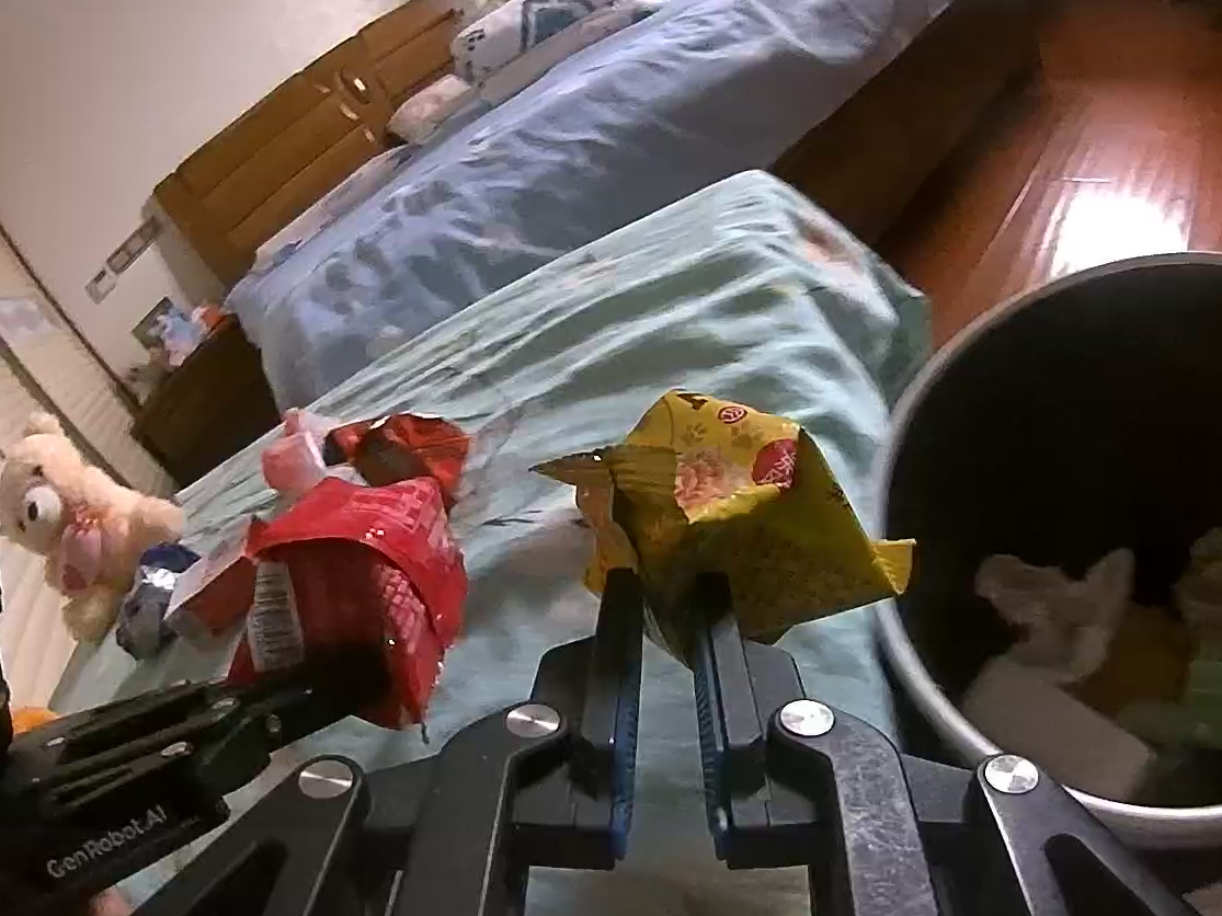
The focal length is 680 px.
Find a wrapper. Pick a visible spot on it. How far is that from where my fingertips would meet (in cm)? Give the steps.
Where the fingertips would meet: pixel (662, 603), depth ≈ 12.9 cm
Wrapper: pixel (712, 485), depth ≈ 11.5 cm
Forward = object depth - fingertip depth = 11.5 - 12.9 = -1.4 cm
Right of the fingertips ≈ 0.9 cm
Down from the fingertips ≈ -2.5 cm
Total distance = √(forward² + right² + down²) = √((-1.4)² + 0.9² + (-2.5)²) = 3.0 cm
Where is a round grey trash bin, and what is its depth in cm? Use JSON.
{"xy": [1151, 401], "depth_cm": 20.6}
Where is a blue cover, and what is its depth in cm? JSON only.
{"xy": [700, 94], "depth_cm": 71.2}
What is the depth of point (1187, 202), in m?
0.783
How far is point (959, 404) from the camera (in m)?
0.212
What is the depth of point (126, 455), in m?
1.535
